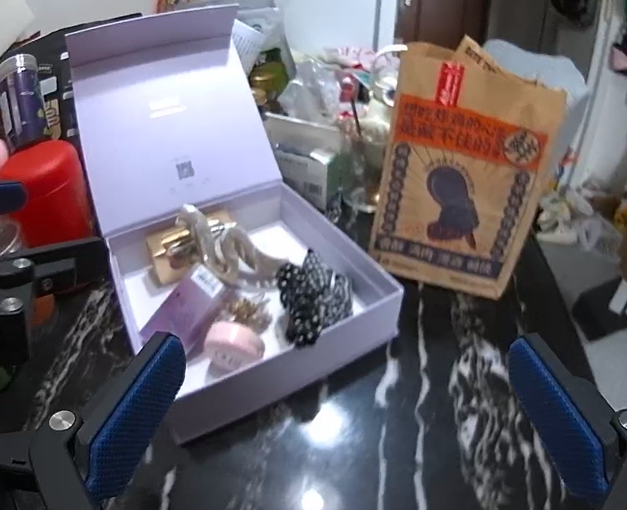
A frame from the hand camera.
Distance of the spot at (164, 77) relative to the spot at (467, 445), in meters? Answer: 0.51 m.
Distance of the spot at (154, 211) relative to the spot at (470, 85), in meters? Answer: 0.34 m.
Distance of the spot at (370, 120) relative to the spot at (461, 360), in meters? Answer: 0.36 m.
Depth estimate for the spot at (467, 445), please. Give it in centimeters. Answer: 28 cm.
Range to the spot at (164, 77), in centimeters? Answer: 43 cm.
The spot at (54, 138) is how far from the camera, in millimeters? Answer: 411 mm.
